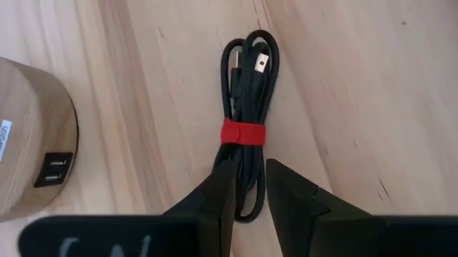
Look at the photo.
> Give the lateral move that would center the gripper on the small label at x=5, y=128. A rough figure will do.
7in left
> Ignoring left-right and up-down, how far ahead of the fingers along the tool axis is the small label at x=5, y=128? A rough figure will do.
approx. 3in
